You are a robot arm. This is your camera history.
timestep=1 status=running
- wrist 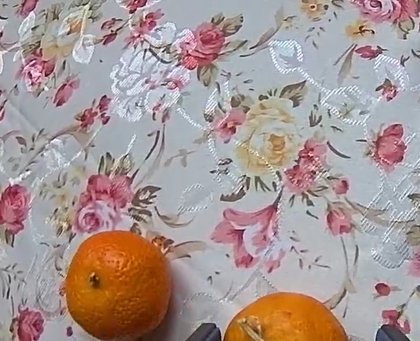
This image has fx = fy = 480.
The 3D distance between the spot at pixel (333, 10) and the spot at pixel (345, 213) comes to 8.6 cm.
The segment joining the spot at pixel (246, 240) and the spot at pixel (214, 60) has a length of 7.6 cm.
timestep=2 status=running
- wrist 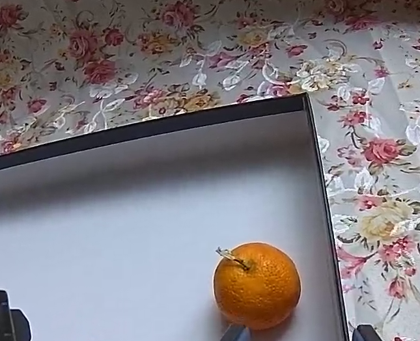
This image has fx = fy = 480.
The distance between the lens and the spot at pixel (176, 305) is 25.3 cm.
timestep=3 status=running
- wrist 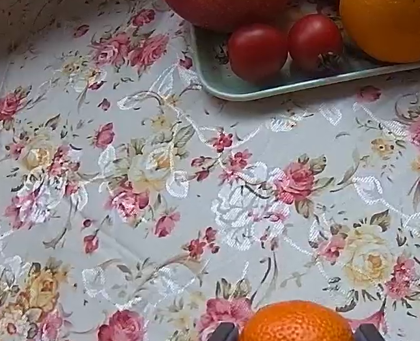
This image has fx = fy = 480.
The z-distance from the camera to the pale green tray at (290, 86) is 25.7 cm.
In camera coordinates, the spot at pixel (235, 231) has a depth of 23.4 cm.
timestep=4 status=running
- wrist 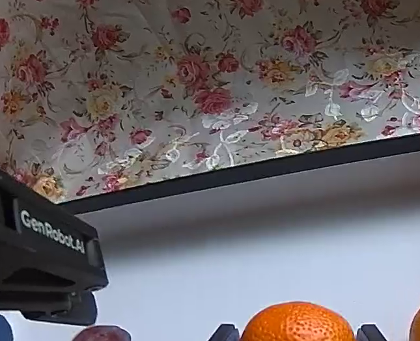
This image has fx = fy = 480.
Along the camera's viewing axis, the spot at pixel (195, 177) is 26.6 cm out.
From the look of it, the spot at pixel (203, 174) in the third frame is 25.4 cm from the camera.
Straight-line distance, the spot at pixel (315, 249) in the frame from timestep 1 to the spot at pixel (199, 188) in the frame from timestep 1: 5.0 cm.
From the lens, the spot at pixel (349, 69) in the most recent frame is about 36.5 cm away.
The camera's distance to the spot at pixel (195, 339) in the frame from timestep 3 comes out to 21.3 cm.
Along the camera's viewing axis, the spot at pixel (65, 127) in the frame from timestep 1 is 21.3 cm out.
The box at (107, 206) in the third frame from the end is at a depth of 31.0 cm.
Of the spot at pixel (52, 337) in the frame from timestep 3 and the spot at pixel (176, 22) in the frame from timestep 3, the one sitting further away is the spot at pixel (176, 22) in the frame from timestep 3.
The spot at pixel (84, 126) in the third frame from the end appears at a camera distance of 37.6 cm.
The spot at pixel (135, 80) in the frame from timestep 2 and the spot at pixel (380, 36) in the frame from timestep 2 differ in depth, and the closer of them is the spot at pixel (380, 36) in the frame from timestep 2.
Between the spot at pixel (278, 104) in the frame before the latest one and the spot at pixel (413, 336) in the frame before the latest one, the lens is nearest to the spot at pixel (413, 336) in the frame before the latest one.
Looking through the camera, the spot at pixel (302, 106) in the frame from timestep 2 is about 27.2 cm away.
